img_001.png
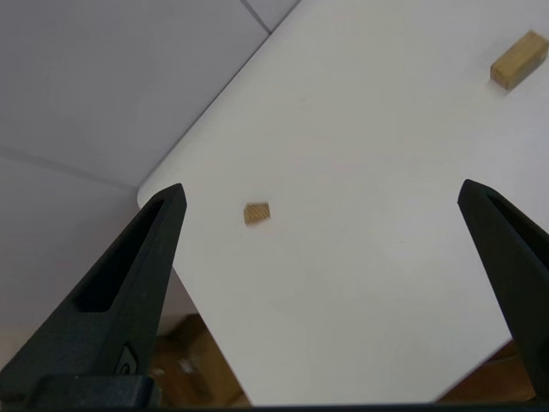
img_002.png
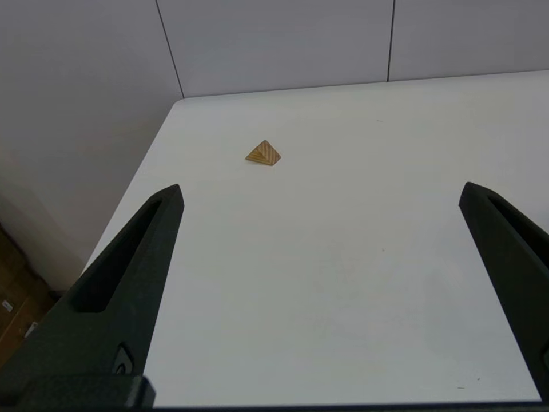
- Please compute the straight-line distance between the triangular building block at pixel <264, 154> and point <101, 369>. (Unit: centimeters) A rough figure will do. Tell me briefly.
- 48 cm
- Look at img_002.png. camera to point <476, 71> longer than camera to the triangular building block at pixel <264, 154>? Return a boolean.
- True
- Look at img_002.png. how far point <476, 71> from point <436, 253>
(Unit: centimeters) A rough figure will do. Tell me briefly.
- That's roughly 50 cm.
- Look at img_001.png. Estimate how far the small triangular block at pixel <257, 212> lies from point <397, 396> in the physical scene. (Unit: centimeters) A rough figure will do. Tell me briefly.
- About 33 cm.
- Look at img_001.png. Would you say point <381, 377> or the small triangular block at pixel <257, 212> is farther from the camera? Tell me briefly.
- The farther one is the small triangular block at pixel <257, 212>.
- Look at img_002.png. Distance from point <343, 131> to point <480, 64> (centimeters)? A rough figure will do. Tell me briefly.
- 34 cm or so.
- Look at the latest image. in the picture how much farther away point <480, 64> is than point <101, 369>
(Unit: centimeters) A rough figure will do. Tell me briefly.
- 61 cm farther.
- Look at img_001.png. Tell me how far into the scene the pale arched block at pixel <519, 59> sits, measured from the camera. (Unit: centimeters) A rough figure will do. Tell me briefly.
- 43 cm.
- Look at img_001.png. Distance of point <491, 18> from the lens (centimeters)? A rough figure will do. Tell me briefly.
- About 49 cm.
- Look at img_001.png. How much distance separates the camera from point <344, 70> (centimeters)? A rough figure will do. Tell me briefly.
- The depth is 59 cm.
